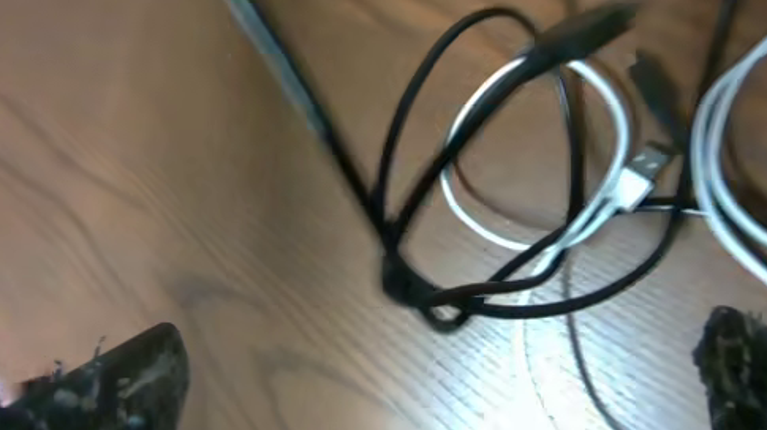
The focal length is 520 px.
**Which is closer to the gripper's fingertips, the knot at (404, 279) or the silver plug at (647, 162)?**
silver plug

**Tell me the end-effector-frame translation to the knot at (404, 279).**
1.4 cm to the left, then 8.4 cm down, then 14.9 cm forward

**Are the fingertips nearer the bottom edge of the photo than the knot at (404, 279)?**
yes

